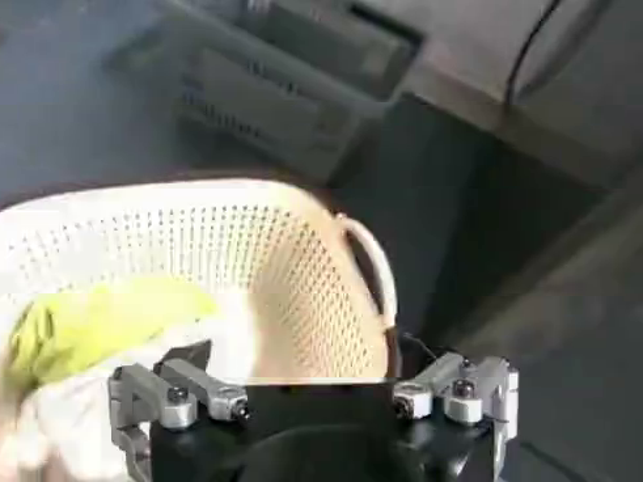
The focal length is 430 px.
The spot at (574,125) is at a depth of 54.5 centimeters.
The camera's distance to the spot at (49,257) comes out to 42.7 centimeters.
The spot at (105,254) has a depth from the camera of 46.4 centimeters.
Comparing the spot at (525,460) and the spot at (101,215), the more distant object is the spot at (525,460).
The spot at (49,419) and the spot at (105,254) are 17.5 centimeters apart.
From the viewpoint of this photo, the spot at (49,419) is 36.8 centimeters away.
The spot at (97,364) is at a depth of 42.0 centimeters.
